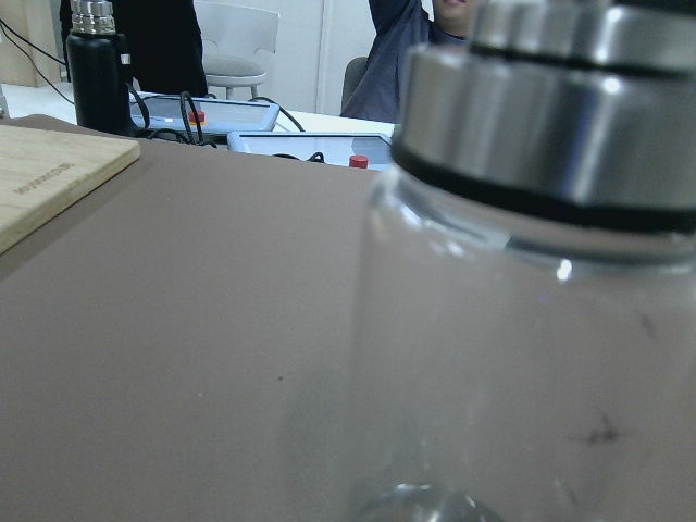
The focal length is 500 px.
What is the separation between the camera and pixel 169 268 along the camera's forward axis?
1.061 feet

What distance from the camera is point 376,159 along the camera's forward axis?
818 millimetres

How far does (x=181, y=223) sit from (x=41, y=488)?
22.8 cm

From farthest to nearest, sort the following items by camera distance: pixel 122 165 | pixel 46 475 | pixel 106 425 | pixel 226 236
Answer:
pixel 122 165 → pixel 226 236 → pixel 106 425 → pixel 46 475

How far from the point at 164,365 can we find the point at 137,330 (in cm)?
3.4

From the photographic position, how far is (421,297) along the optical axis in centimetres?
30.0

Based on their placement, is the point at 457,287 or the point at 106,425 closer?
the point at 106,425

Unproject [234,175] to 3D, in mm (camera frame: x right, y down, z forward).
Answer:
(-110, -80, 483)

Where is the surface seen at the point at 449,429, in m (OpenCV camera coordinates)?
(0.045, 0.076, 0.225)

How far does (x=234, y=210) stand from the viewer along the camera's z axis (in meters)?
0.412

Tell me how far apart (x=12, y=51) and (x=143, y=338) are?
117.1cm

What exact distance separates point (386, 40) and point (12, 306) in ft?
4.467

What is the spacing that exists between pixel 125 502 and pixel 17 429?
0.201ft

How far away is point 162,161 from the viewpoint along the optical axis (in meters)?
0.493

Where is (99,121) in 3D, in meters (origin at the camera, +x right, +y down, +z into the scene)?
(-0.338, -0.187, 0.680)

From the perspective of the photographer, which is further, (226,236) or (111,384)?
(226,236)

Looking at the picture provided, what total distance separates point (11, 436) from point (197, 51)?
5.201ft

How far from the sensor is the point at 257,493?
18.8cm

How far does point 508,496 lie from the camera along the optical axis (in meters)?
0.201

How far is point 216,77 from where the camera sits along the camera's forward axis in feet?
5.934

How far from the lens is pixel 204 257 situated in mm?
339

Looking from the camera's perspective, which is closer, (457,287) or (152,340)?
(152,340)

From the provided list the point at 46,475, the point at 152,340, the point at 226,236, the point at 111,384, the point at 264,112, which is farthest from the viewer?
the point at 264,112
